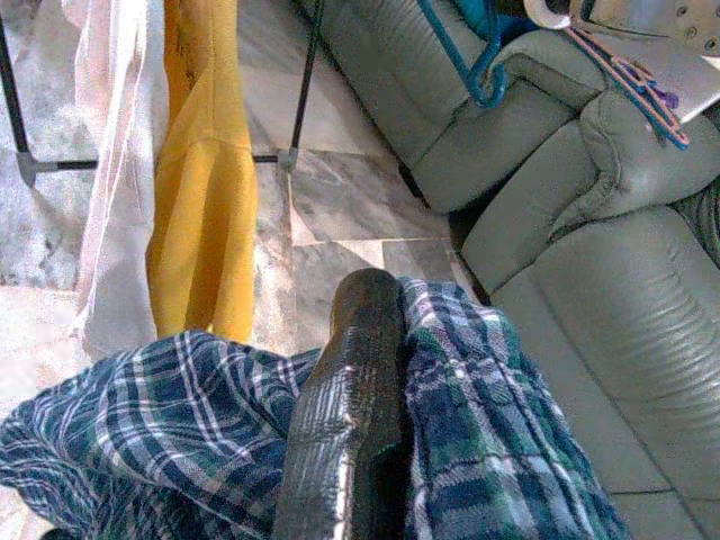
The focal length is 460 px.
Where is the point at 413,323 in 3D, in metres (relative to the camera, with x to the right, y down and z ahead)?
(0.008, 0.009, 0.075)

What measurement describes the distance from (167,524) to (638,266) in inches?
40.08

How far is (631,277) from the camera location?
91.6cm

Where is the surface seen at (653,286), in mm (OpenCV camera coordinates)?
(580, 34, 909)

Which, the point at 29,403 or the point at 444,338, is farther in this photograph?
the point at 29,403

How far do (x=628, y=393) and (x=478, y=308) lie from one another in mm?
1047

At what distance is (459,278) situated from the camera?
4.142 ft

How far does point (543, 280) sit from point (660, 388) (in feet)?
1.026

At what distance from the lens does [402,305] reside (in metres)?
0.082

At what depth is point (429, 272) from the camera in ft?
3.982

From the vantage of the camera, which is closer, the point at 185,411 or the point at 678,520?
the point at 185,411

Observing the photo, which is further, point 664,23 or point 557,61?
point 557,61

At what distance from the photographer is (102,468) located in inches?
3.81

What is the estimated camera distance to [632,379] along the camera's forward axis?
932 millimetres

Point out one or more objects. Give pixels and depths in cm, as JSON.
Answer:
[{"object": "grey sofa", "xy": [585, 246], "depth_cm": 96.5}]

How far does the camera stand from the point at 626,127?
0.904 meters

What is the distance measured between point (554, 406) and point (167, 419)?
0.080 meters

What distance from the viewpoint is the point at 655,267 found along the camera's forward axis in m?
0.921
